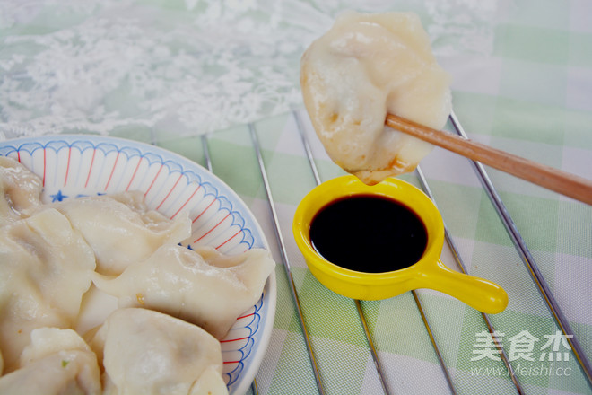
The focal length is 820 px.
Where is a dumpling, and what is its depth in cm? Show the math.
Pixel: (194, 285)
Edges: (95, 285), (264, 283)
Span in pixels = sqrt((264 - 95)^2 + (285 - 283)^2) = 169 px
Physical span: about 7.3 cm
Distance = focal length * physical span / span in pixels = 820 * 7.3 / 169 = 35.4 cm
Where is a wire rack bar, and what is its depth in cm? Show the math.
Pixel: (528, 258)
Edges: (450, 115), (590, 384)
Span in pixels = sqrt((590 - 450)^2 + (384 - 115)^2) = 303 px
Physical span: about 14.6 cm
Distance = focal length * physical span / span in pixels = 820 * 14.6 / 303 = 39.5 cm
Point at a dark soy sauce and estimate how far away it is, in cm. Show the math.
Pixel: (369, 234)
Edges: (310, 228), (426, 240)
Span in pixels = sqrt((426 - 310)^2 + (240 - 228)^2) = 117 px
Physical span: about 5.5 cm
Distance = focal length * physical span / span in pixels = 820 * 5.5 / 117 = 38.5 cm
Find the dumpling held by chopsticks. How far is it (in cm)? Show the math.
Pixel: (374, 91)
Edges: (370, 15), (376, 182)
Span in pixels = sqrt((376 - 370)^2 + (182 - 15)^2) = 167 px
Physical span: about 7.0 cm
Distance = focal length * physical span / span in pixels = 820 * 7.0 / 167 = 34.4 cm
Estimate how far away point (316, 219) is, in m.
0.394
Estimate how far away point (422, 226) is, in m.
0.387
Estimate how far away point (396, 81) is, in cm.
34.4
